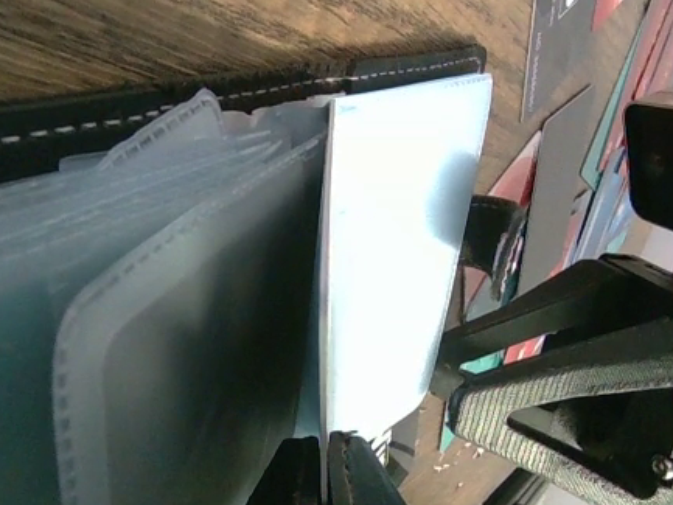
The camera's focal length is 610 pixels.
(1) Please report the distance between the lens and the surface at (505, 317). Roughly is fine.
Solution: ~8 inches.
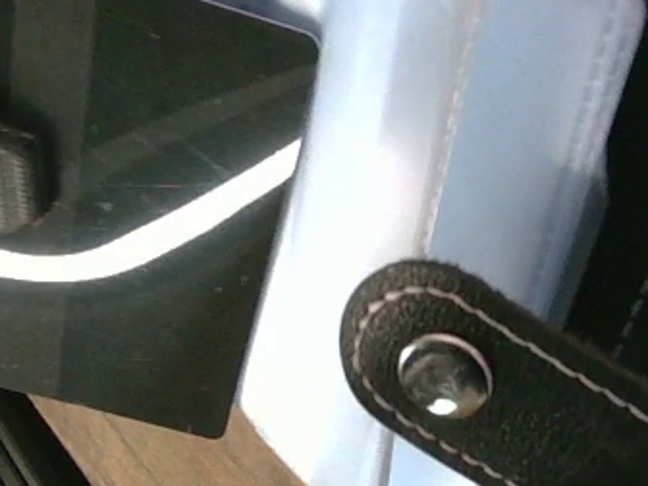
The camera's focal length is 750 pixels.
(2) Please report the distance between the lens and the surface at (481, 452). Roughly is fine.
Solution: ~3 inches.
